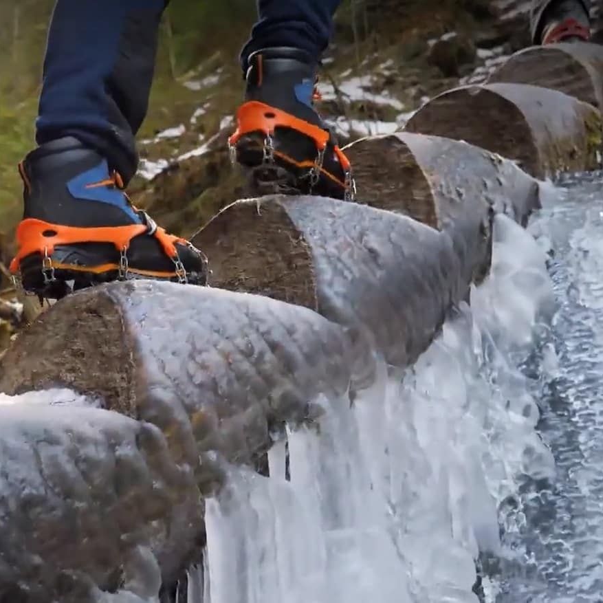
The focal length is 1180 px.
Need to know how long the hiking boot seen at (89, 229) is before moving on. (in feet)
1.0
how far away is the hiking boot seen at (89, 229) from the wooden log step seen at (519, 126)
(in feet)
4.8
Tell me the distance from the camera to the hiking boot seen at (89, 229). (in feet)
5.8
